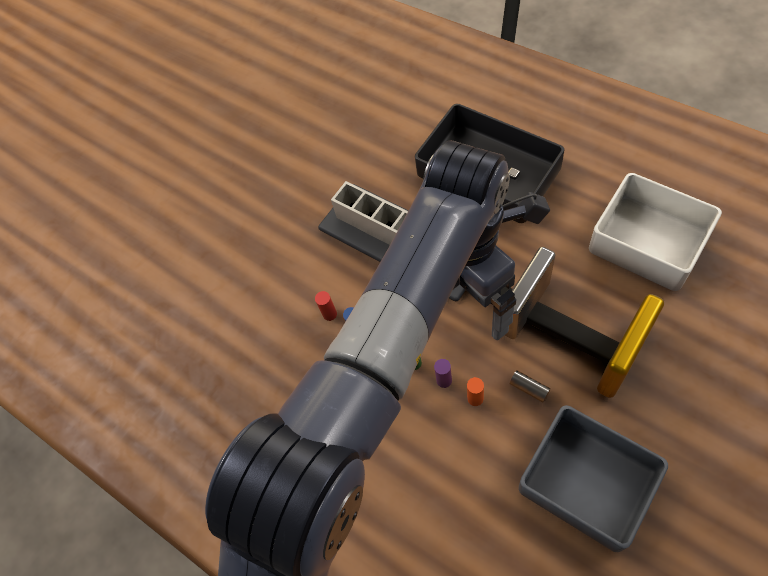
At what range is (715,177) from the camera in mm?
1025

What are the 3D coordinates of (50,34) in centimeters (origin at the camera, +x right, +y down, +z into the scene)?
(-68.7, -52.2, 137.5)

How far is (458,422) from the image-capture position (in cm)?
90.0

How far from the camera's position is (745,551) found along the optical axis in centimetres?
78.8

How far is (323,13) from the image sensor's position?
4.273 feet

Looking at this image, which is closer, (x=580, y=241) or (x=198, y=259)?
(x=580, y=241)

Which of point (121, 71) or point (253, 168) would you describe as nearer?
point (253, 168)

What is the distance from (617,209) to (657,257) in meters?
0.10

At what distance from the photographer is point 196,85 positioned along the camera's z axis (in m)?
1.25

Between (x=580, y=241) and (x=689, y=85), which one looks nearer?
(x=580, y=241)

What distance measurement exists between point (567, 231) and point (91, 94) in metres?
0.93

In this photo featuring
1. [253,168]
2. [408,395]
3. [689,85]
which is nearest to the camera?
[408,395]

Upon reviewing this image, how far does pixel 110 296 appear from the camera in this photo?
3.485 ft

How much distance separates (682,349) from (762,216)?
25.5 centimetres

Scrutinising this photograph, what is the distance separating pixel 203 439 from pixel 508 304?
0.47 meters

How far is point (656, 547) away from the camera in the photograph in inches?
31.54

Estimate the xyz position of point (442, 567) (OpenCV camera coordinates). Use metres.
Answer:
(0.072, 0.344, 0.820)

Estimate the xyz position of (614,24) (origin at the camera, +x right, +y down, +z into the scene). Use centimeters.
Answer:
(80.8, -92.3, 233.9)

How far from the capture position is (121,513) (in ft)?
5.78

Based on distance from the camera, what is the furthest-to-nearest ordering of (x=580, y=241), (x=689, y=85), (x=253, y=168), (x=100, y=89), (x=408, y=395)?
(x=689, y=85) > (x=100, y=89) > (x=253, y=168) > (x=580, y=241) > (x=408, y=395)

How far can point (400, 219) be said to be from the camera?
0.99m

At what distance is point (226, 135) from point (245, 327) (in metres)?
0.38

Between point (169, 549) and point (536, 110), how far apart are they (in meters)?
1.38
